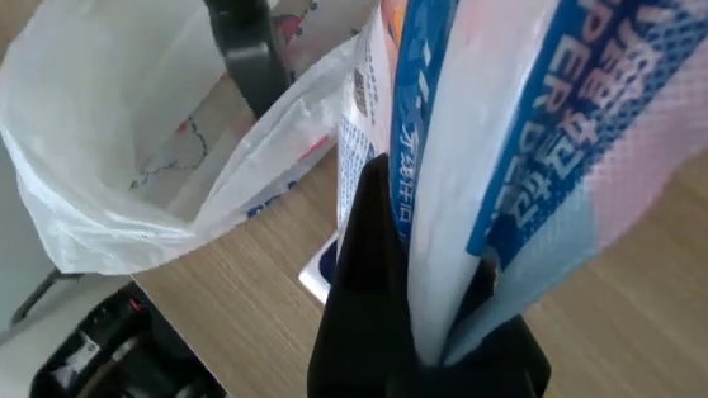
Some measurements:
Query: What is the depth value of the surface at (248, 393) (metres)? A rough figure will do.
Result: Approx. 0.28 metres
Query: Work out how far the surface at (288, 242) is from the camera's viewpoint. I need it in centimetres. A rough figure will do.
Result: Approx. 30 centimetres
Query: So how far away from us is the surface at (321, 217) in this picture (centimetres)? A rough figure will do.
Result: Approx. 31 centimetres
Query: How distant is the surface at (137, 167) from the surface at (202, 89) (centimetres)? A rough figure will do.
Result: Approx. 8 centimetres
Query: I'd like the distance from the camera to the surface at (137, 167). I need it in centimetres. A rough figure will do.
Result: Approx. 30 centimetres
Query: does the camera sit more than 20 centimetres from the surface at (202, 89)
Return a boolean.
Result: True
